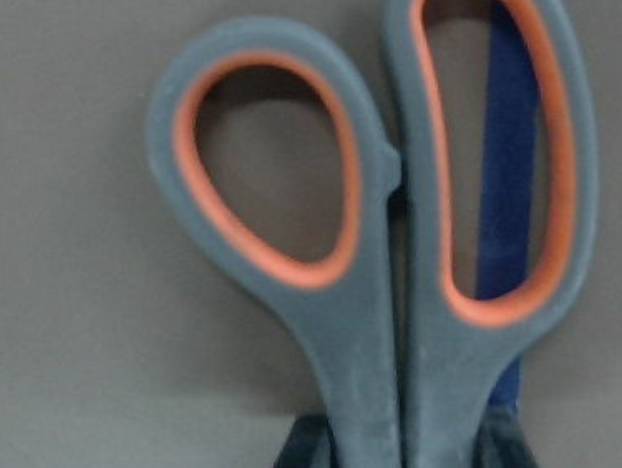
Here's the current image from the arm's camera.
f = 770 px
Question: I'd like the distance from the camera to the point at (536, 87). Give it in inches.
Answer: Roughly 5.6in from the viewpoint.

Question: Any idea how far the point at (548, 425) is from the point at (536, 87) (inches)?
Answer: ~2.7in

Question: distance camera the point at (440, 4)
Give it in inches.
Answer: Roughly 5.5in from the viewpoint.

